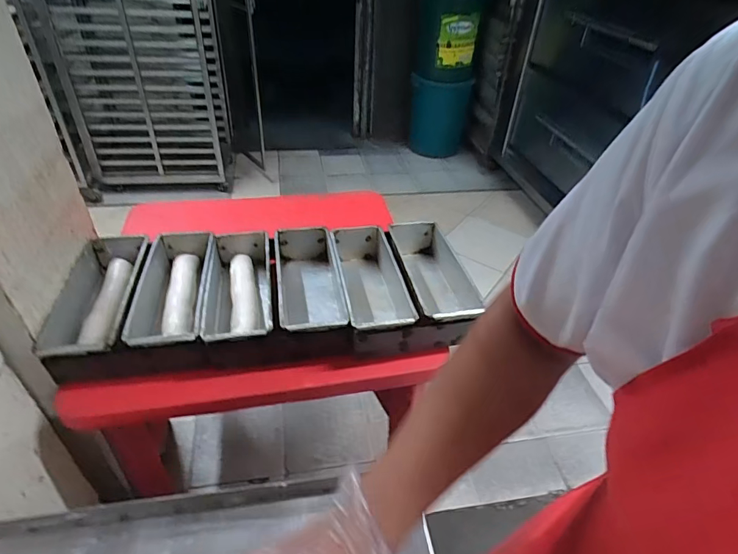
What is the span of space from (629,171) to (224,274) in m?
0.997

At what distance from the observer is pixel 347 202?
1.673m

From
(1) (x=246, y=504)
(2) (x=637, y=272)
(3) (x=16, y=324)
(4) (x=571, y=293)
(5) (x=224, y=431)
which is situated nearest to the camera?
(2) (x=637, y=272)

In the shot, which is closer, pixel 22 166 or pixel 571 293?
pixel 571 293

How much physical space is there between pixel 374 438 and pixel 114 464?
0.798 m

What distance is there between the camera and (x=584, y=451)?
1562 mm

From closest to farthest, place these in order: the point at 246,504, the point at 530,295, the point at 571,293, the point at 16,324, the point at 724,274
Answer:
the point at 724,274 < the point at 571,293 < the point at 530,295 < the point at 246,504 < the point at 16,324

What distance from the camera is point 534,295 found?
35.5 cm

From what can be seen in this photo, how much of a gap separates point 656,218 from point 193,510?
551 mm

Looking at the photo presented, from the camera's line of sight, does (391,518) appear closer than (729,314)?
No

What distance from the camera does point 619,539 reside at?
0.261 metres

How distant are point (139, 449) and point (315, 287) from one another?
23.27 inches

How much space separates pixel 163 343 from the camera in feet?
2.733

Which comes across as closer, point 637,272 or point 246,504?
point 637,272

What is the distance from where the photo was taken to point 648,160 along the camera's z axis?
0.240 m

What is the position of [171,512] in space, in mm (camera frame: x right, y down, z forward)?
(-228, 270, 524)

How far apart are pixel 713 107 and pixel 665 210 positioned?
0.050 m

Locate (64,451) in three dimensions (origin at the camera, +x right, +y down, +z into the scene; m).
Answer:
(-0.616, 0.353, 0.923)

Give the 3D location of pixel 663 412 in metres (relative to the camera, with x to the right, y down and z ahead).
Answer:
(0.148, 0.068, 0.229)

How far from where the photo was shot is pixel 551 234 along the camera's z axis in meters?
0.349

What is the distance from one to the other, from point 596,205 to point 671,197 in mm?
68

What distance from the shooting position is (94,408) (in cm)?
82.2

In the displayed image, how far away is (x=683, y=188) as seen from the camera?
0.217 m
